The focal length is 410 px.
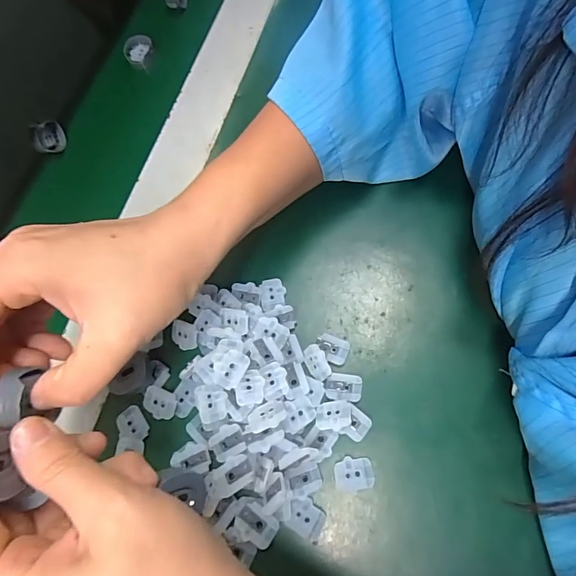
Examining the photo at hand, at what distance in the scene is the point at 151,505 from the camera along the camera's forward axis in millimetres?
169

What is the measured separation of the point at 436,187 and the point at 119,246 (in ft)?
0.72

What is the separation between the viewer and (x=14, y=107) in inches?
38.73

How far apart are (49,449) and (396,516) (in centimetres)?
17.5

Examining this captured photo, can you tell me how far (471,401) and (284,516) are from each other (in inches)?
4.91

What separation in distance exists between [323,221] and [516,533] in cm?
21.7

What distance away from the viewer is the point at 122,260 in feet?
0.58

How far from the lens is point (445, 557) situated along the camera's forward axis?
217 mm

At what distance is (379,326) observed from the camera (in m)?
0.26

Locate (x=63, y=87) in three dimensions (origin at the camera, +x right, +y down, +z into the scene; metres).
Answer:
(-0.607, -0.546, 1.115)

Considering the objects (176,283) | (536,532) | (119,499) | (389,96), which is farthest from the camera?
(389,96)

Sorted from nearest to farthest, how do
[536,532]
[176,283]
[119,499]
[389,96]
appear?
[119,499], [176,283], [536,532], [389,96]

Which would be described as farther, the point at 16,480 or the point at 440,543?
the point at 440,543

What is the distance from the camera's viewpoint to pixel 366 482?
0.750 feet

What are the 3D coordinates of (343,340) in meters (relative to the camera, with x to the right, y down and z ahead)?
(0.036, 0.033, 0.256)

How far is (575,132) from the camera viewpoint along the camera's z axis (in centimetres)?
15.4

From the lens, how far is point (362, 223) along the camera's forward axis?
28.9cm

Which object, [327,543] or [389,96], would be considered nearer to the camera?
[327,543]

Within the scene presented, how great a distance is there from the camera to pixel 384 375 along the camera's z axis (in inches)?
9.83

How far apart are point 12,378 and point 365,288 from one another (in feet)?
0.64

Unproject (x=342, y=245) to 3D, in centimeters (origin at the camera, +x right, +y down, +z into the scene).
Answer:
(3.9, -3.0, 28.3)

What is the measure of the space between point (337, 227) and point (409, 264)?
0.192 ft

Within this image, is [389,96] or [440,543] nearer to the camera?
[440,543]
